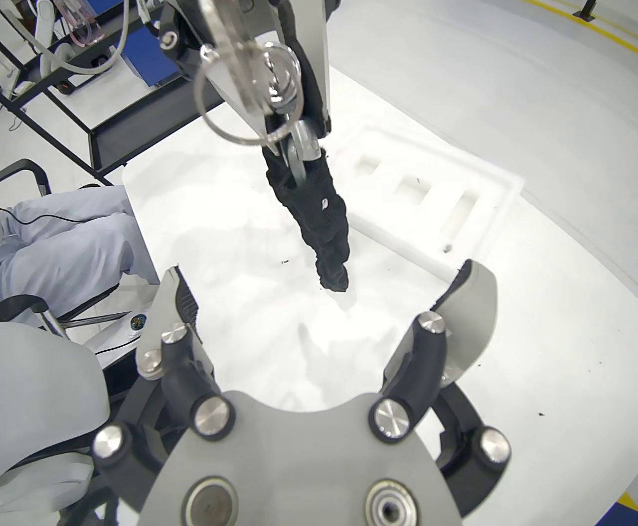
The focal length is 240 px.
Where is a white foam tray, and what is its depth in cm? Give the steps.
Position in the image: (437, 205)
Edge pixels: (335, 152), (496, 236)
Apparent size = sqrt((496 - 335)^2 + (236 - 152)^2) = 182 px
Actual size: about 30.3 cm
Distance = focal length * actual size / apparent size = 240 * 30.3 / 182 = 40.0 cm
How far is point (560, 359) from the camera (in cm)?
29.5
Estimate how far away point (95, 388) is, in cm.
35.9
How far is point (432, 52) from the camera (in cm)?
144.3
